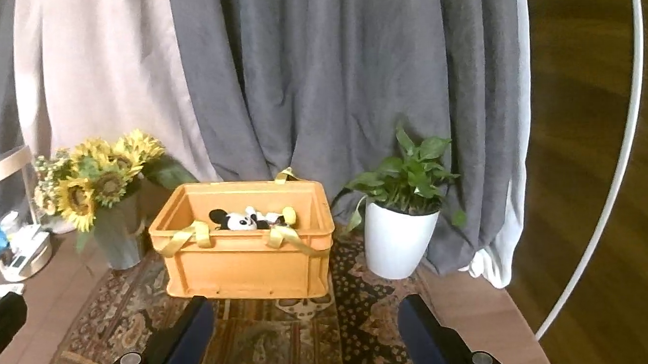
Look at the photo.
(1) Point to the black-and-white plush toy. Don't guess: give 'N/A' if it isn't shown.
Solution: (x=239, y=220)
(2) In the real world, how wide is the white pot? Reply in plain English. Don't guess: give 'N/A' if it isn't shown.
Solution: Close to 121 millimetres.
